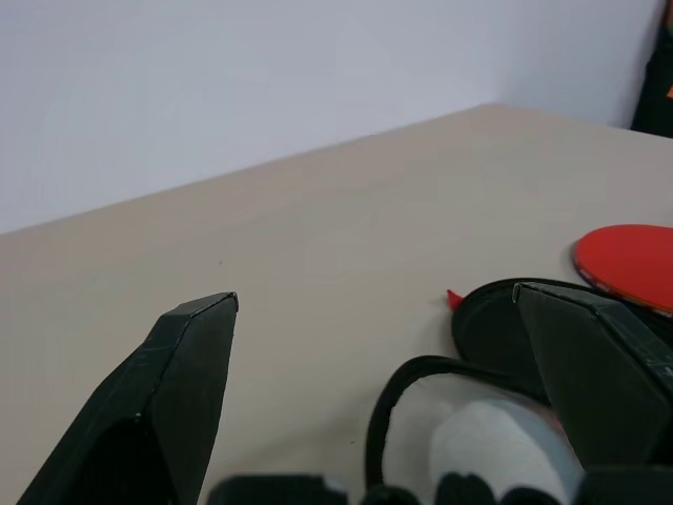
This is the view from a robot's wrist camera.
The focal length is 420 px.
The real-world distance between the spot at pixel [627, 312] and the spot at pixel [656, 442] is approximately 0.9 inches.
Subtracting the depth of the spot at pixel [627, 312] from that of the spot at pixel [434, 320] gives 10.1 inches.
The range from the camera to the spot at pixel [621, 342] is 2.6 inches.
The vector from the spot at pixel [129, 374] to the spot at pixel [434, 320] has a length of 11.4 inches.
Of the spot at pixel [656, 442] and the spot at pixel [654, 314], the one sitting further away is the spot at pixel [654, 314].
